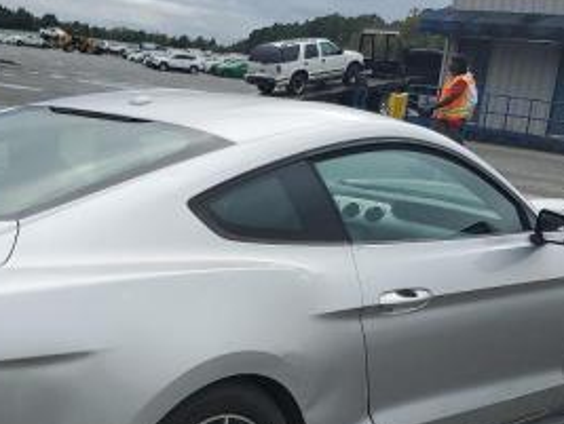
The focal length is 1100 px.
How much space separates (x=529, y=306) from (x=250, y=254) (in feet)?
4.68

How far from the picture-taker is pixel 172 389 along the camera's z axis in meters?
2.70

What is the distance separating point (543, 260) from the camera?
14.1 feet

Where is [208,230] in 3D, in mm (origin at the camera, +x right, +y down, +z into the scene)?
(-208, 53, 3096)

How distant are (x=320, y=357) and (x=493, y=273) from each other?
1.02m

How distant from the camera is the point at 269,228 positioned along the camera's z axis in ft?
10.8

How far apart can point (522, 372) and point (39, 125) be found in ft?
6.56

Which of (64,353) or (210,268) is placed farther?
(210,268)

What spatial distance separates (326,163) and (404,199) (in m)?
0.54

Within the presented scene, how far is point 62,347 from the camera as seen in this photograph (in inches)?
99.3

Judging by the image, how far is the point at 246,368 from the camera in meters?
2.93

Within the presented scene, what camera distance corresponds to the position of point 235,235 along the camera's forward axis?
316 cm

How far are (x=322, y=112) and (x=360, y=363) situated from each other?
0.94 m

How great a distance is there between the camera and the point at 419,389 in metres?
3.65

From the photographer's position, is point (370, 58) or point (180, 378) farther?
point (370, 58)

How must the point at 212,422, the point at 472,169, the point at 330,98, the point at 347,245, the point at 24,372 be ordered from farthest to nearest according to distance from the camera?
the point at 330,98
the point at 472,169
the point at 347,245
the point at 212,422
the point at 24,372

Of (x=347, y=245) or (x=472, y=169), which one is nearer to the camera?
(x=347, y=245)

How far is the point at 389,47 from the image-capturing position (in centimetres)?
4239

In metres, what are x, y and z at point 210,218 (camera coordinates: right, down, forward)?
(-0.20, 0.02, 3.13)

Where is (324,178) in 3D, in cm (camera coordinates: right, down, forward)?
(13, -11, 358)

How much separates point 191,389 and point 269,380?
0.34 m

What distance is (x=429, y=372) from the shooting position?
3676 millimetres

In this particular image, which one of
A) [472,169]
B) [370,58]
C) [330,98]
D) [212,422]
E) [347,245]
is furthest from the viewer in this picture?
[370,58]
